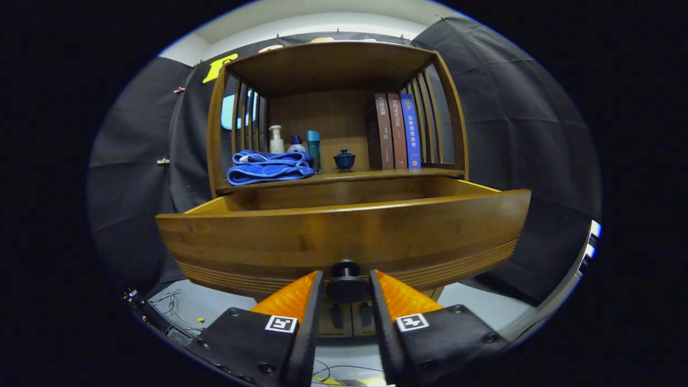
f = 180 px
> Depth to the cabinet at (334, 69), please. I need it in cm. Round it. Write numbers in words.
forty-one centimetres
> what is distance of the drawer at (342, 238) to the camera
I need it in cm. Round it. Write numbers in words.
fourteen centimetres
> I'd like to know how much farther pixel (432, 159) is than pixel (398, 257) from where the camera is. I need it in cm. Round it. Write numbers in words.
thirty-one centimetres
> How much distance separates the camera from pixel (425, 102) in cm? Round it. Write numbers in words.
forty-one centimetres
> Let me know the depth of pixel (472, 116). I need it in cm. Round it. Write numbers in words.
sixty-eight centimetres
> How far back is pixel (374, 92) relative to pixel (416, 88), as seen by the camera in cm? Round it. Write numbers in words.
fourteen centimetres
